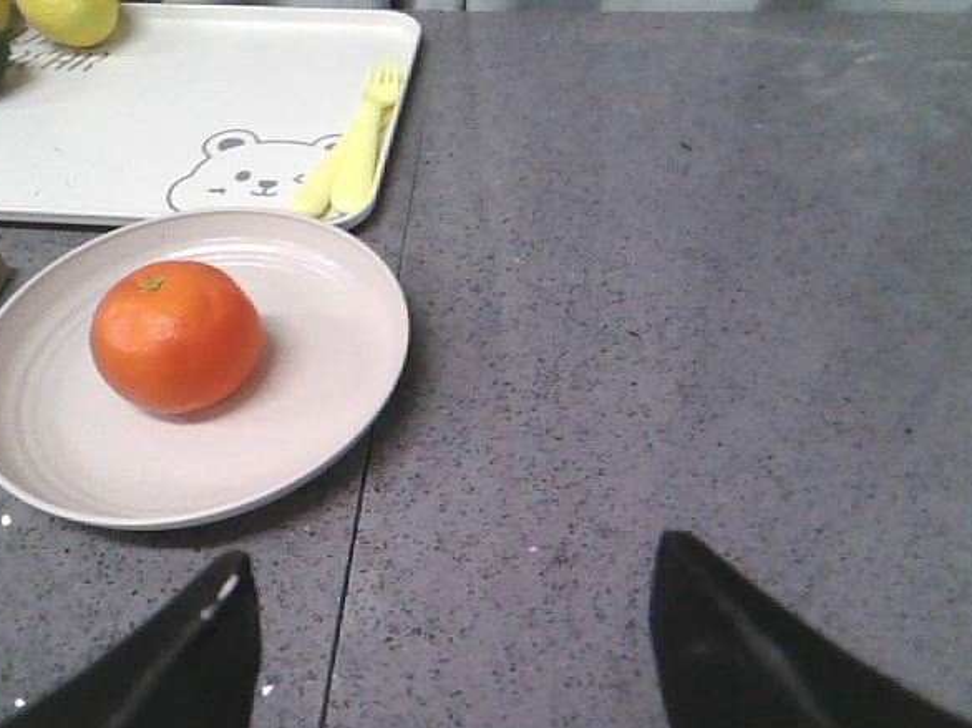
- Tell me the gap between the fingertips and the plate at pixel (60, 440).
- I'd put it at 12 in.
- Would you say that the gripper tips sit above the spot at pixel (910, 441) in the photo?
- No.
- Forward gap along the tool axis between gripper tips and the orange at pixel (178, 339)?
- 9 in more.
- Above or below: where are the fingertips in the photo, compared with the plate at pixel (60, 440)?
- The fingertips appear below the plate at pixel (60, 440) in the photo.
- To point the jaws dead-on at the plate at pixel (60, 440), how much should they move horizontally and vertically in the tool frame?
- Shift 7 in to the left and 3 in down.
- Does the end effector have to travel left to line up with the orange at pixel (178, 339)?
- Yes
